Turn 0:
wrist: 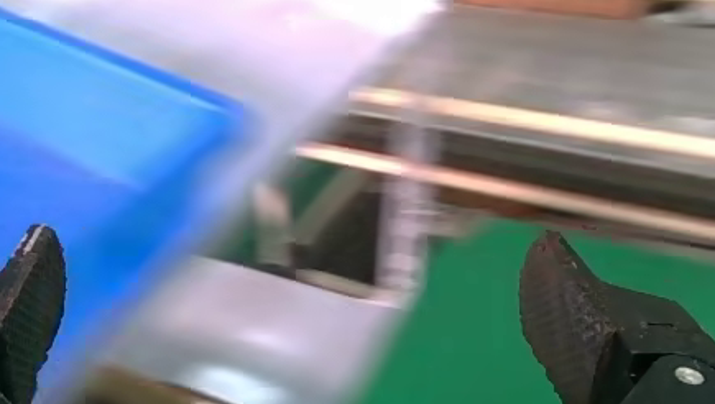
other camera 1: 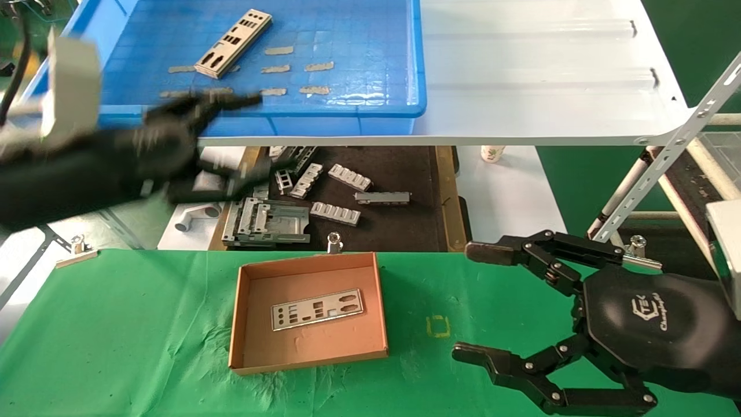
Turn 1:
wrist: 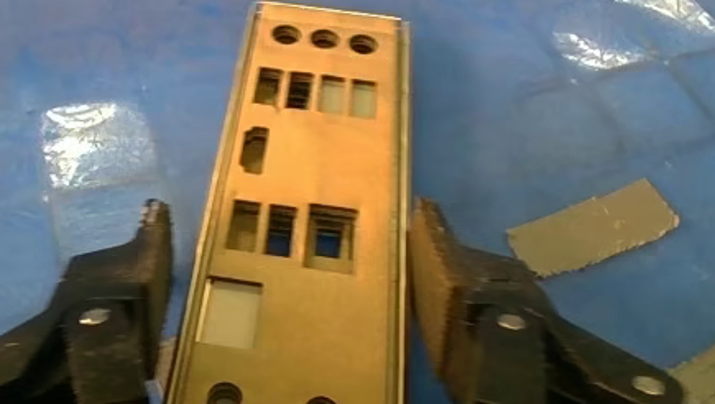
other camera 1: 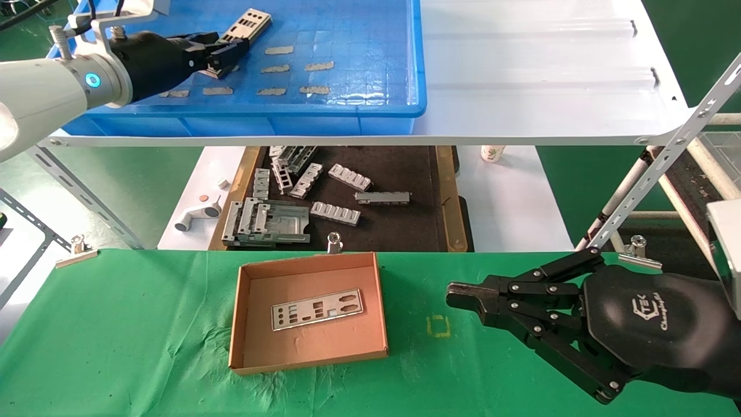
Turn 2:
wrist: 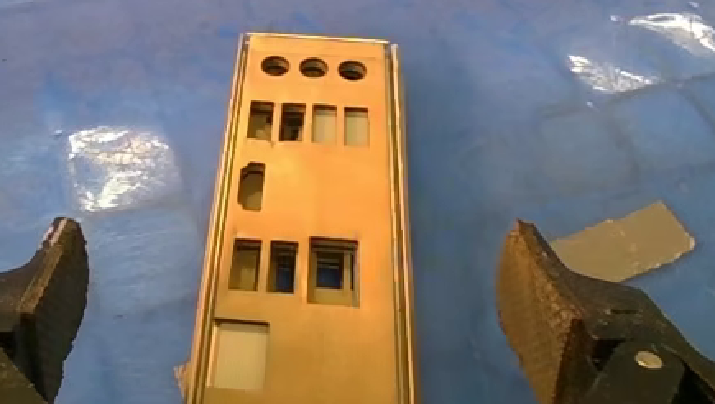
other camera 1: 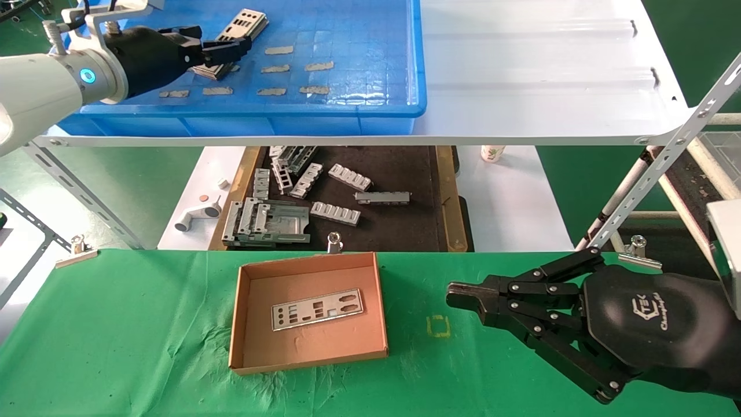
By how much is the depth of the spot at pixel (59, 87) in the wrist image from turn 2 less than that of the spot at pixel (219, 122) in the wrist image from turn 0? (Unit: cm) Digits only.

12.3

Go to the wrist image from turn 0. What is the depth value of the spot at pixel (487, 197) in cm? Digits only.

115.5

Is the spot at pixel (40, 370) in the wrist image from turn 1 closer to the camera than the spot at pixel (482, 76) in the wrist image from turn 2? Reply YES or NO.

YES.

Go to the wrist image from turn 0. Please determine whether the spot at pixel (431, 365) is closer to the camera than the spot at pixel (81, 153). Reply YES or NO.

NO.

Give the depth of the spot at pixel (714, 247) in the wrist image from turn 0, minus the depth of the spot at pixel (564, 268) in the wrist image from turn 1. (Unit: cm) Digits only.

89.7

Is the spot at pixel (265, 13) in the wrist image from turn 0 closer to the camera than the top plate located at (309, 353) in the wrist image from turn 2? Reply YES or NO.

NO.

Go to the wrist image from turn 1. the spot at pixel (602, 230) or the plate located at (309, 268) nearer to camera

plate located at (309, 268)

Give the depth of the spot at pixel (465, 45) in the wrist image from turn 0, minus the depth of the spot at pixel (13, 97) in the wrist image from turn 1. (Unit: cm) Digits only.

119.0

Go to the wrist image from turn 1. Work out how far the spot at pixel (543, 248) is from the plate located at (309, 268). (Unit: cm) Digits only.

6.3

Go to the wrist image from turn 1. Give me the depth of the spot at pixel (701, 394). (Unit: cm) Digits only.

16.9

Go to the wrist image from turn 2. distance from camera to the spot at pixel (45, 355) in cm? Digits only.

11.9

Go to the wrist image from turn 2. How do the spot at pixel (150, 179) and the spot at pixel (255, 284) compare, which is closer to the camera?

spot at pixel (255, 284)

